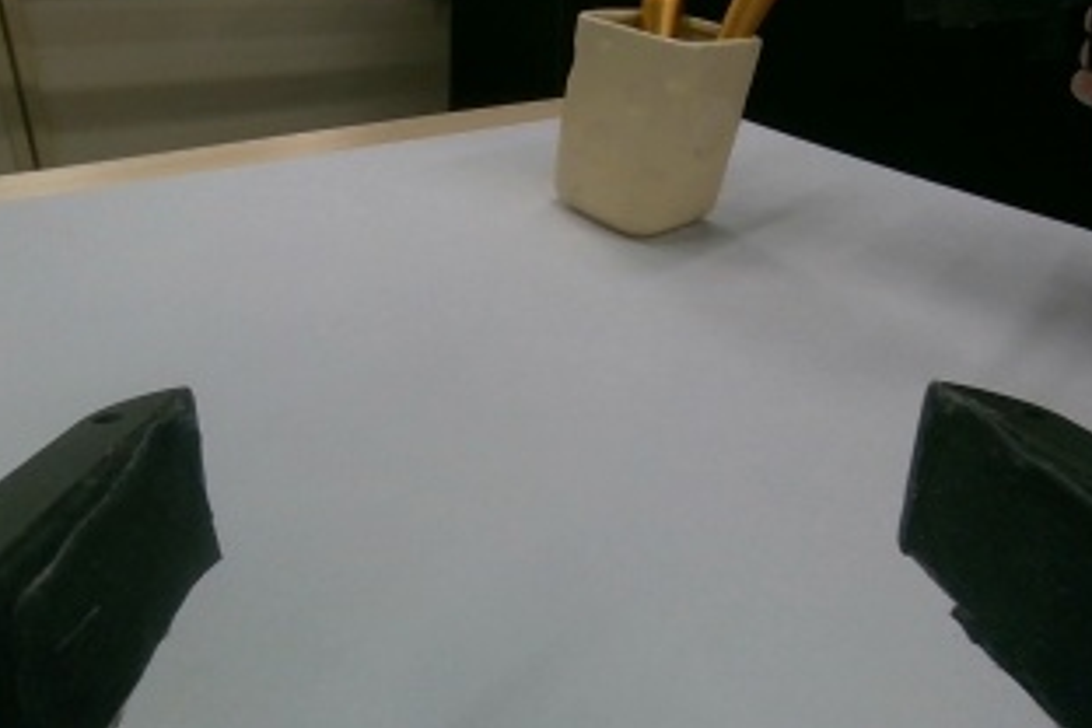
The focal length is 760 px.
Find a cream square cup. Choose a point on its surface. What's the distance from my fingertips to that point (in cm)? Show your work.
Where the fingertips would meet: at (544, 418), depth ≈ 11.4 cm
Cream square cup: at (656, 89), depth ≈ 38.9 cm
Forward = object depth - fingertip depth = 38.9 - 11.4 = 27.5 cm
Right of the fingertips ≈ 8.1 cm
Down from the fingertips ≈ -15.1 cm
Distance = sqrt(forward^2 + right^2 + down^2) = sqrt(27.5^2 + 8.1^2 + (-15.1)^2) = 32.4 cm
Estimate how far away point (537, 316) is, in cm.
35.4
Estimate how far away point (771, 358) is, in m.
0.343
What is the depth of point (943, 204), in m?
0.545
